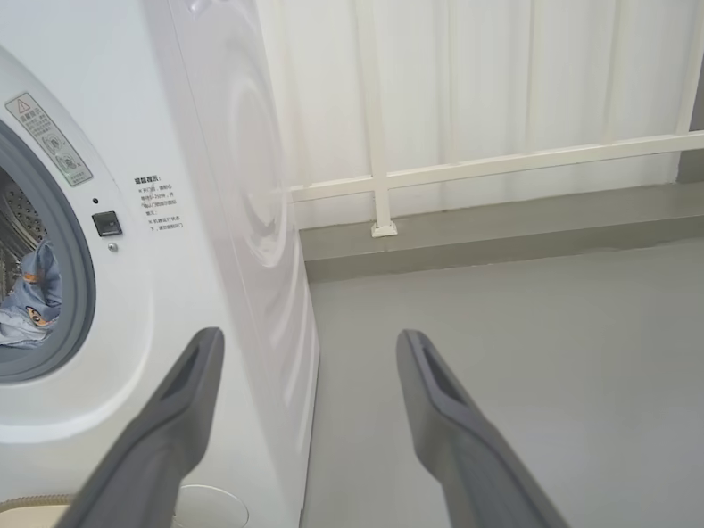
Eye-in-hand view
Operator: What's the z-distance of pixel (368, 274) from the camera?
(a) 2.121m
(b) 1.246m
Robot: (b) 1.246m
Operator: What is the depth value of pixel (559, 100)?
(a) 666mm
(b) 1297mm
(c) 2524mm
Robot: (b) 1297mm
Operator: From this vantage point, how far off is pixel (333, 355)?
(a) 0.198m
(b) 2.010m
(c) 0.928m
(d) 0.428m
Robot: (c) 0.928m
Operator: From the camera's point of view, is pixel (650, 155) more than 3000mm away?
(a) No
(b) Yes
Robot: (a) No
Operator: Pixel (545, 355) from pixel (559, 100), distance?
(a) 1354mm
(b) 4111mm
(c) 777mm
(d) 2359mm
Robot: (c) 777mm
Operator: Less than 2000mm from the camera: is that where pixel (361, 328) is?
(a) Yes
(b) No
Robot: (a) Yes
